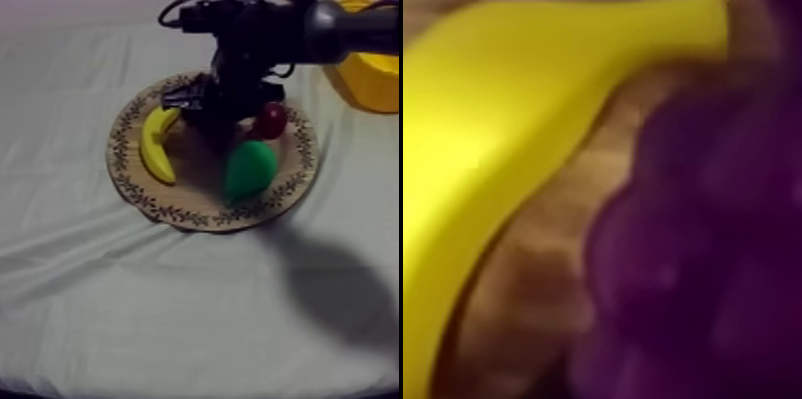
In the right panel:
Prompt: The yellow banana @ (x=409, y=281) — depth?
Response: approx. 0.159 metres

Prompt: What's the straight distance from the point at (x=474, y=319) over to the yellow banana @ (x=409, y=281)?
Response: approx. 0.027 metres

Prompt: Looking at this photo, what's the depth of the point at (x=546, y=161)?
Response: approx. 0.164 metres

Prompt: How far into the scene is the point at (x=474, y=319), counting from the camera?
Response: approx. 0.184 metres

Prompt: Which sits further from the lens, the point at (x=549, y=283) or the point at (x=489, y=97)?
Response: the point at (x=549, y=283)

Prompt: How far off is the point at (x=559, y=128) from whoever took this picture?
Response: approx. 0.160 metres

